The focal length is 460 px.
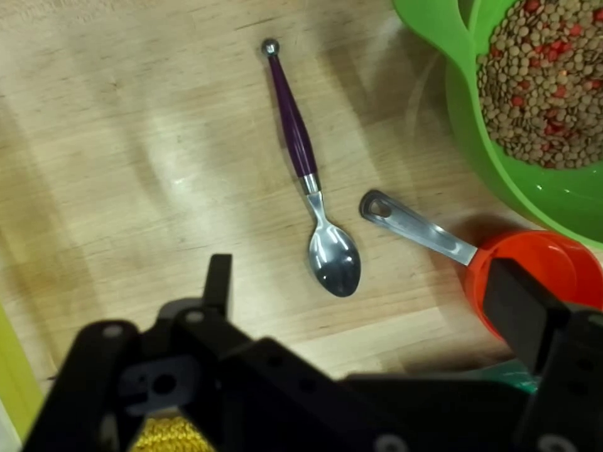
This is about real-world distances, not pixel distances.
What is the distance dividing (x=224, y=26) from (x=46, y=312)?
22.3 cm

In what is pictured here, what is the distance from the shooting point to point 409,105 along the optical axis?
0.298 m

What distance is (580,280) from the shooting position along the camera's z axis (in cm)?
29.7

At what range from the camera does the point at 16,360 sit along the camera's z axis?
0.283 meters

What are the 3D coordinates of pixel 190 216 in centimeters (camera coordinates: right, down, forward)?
(-7.3, -0.6, 30.1)

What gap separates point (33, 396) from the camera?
0.286 metres

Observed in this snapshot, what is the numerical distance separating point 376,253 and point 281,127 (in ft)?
0.345

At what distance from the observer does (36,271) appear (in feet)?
0.984

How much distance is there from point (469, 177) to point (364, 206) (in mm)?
72

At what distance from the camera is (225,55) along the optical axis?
0.938 feet

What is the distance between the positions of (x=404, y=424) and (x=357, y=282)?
225mm

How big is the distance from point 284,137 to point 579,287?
8.21 inches

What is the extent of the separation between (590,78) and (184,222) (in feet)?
0.888

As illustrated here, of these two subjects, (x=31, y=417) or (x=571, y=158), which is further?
(x=571, y=158)

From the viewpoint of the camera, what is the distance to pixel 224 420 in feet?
0.321

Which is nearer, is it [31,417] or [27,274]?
[31,417]

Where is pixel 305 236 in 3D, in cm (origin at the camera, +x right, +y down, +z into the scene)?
(0.3, 0.7, 30.8)

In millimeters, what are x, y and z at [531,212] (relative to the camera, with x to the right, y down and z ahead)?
(108, -6, 222)

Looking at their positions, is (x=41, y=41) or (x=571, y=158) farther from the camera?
(x=571, y=158)

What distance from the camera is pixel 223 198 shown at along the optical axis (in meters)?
0.300

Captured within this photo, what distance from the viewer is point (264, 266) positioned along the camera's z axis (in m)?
0.310
